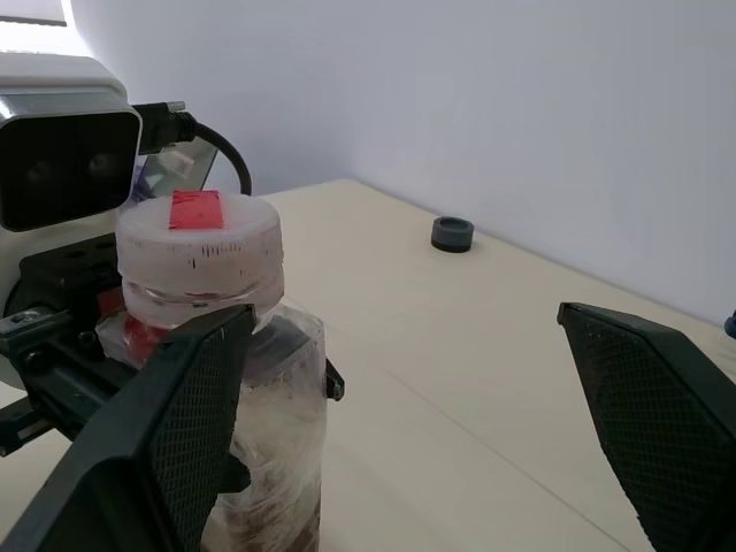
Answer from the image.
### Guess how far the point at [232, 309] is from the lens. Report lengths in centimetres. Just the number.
9.2

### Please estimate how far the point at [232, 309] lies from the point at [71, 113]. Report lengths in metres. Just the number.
0.083

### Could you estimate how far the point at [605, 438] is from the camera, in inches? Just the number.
3.3

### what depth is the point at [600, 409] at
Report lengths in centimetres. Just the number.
8.6

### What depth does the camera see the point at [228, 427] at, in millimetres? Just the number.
83

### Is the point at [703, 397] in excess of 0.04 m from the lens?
yes

